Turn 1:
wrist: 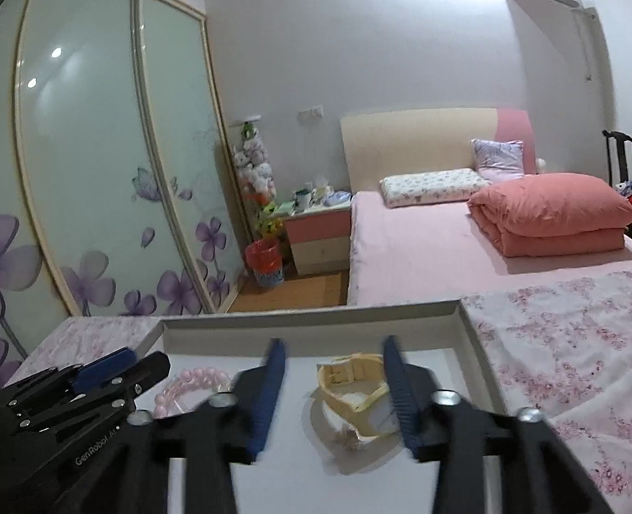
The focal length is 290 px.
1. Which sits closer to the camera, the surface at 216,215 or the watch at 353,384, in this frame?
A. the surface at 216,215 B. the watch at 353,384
B
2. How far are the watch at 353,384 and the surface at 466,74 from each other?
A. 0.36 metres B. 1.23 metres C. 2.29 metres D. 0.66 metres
C
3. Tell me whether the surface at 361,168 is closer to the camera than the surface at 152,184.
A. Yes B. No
B
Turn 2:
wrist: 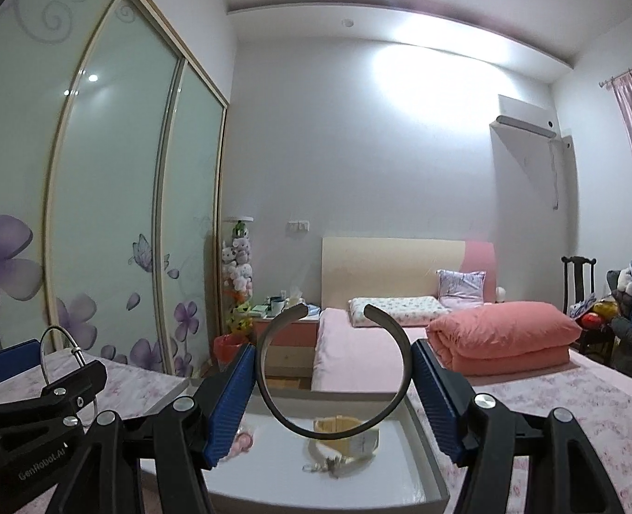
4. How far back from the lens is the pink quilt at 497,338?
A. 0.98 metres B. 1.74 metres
A
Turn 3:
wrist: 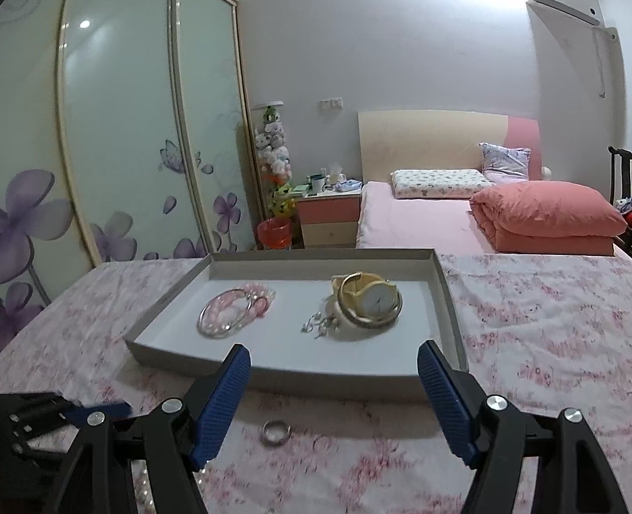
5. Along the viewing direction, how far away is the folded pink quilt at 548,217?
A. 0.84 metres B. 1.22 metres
A
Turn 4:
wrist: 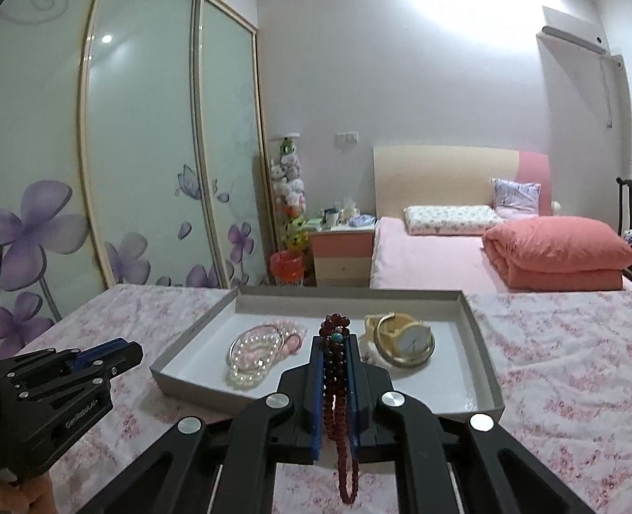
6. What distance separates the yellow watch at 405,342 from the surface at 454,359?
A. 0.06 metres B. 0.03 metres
A
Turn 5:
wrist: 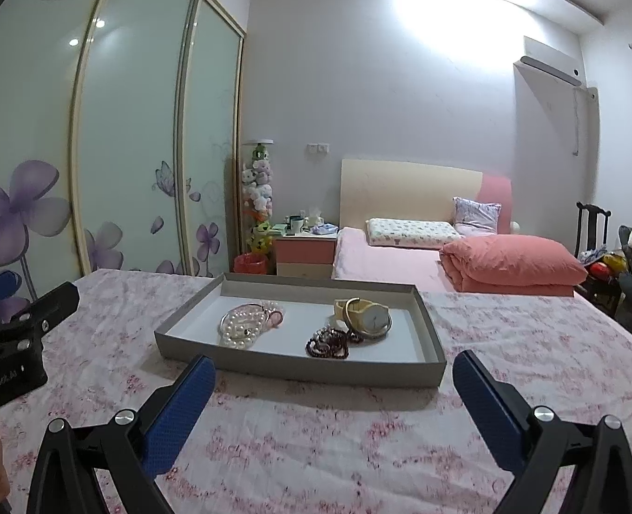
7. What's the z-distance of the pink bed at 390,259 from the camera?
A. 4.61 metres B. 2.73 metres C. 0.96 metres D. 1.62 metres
D
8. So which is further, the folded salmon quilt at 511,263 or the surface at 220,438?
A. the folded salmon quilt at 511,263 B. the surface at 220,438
A
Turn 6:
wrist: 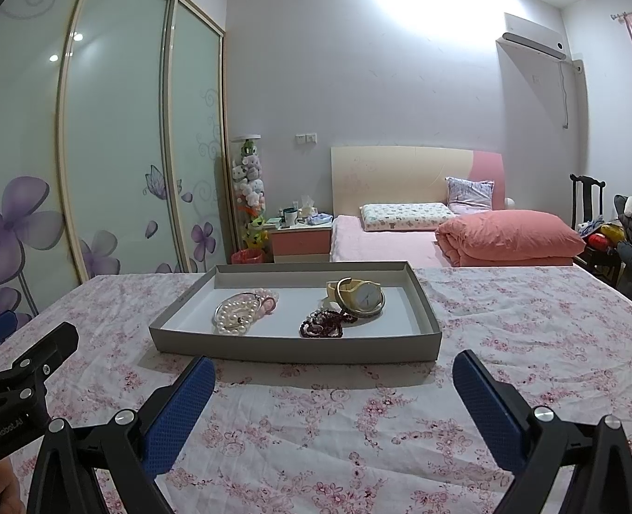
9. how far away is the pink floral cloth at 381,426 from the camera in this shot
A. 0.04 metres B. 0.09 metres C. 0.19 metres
C
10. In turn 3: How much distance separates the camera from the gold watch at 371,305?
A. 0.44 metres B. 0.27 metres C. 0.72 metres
B
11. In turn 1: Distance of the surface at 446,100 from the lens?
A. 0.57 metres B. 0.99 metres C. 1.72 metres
C
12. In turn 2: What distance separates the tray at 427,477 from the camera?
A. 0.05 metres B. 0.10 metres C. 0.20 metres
C
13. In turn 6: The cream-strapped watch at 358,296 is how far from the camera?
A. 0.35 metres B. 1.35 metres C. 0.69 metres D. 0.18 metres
A
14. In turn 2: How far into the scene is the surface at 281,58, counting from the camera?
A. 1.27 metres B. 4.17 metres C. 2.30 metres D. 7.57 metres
C
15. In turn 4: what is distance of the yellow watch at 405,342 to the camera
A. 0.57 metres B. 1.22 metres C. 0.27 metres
C
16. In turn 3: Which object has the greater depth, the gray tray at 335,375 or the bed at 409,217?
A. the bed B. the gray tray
A
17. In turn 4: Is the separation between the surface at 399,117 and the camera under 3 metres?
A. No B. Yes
B
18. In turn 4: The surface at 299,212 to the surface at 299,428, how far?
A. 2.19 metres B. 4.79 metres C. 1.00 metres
A
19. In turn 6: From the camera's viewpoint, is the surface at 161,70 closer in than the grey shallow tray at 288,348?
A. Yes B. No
B
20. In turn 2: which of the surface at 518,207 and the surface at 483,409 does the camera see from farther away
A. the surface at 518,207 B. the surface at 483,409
A
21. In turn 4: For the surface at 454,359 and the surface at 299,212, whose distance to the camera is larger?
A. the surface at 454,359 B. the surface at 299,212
B
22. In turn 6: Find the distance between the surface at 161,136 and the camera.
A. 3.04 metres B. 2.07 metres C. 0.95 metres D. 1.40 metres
D
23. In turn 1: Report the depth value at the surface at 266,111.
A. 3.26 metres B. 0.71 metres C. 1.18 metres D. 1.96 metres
D
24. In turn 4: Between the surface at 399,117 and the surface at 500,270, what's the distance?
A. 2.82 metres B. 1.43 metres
B
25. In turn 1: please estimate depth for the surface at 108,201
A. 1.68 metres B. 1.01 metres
B
